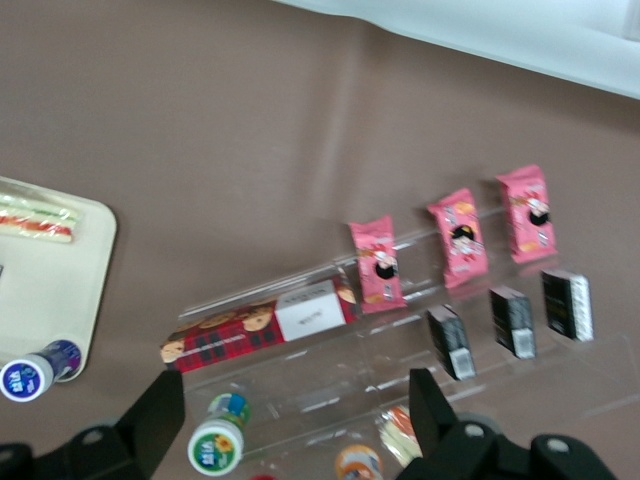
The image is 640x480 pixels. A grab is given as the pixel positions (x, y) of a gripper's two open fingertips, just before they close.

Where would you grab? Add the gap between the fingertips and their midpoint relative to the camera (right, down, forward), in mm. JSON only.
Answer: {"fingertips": [[422, 239], [483, 228]], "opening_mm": 87, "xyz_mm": [177, -9, 531]}

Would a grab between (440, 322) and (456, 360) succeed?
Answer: No

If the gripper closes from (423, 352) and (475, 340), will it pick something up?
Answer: Yes

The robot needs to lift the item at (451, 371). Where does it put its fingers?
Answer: [[428, 347], [468, 334]]

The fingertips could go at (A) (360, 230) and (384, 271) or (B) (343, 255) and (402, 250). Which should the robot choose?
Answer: B

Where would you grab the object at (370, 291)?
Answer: [[346, 247], [402, 276]]

